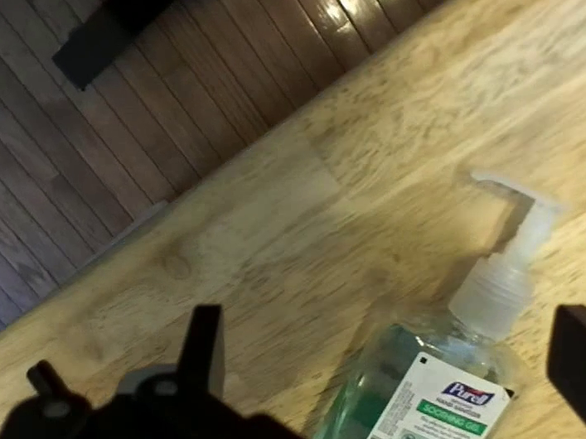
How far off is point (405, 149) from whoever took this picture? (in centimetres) 27 centimetres
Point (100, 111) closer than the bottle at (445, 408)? No
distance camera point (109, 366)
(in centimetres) 31 centimetres
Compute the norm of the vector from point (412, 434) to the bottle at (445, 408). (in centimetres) 2 centimetres
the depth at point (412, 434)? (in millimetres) 275 millimetres
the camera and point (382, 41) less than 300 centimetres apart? Yes
